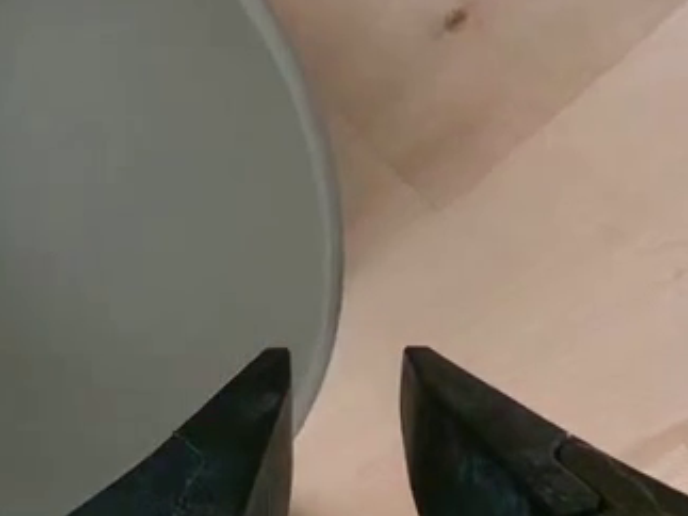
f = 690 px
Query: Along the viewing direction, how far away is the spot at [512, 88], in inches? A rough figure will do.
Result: approximately 7 in
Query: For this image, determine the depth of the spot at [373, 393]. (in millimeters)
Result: approximately 199 mm
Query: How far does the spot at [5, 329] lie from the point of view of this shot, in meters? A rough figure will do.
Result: approximately 0.19 m
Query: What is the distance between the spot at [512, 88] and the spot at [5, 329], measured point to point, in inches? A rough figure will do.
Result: approximately 6 in
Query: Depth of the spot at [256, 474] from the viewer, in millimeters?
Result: approximately 66 mm
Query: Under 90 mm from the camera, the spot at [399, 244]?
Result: no
